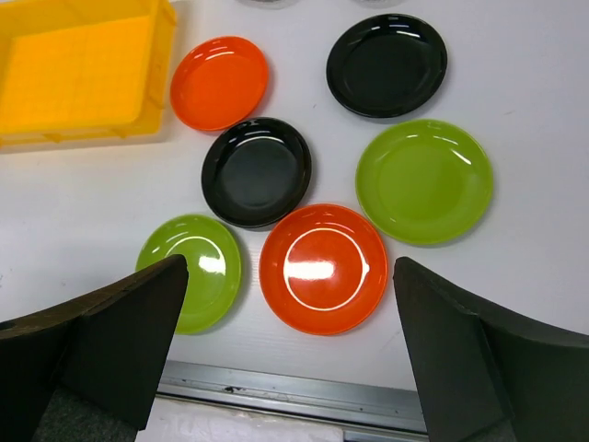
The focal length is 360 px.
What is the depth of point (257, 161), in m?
0.481
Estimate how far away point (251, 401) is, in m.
0.416
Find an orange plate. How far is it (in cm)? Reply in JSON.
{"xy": [324, 264], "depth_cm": 43.1}
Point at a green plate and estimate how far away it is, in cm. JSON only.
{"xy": [424, 175], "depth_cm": 42.7}
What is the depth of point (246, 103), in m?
0.506
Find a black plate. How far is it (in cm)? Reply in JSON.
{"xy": [387, 64], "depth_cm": 47.1}
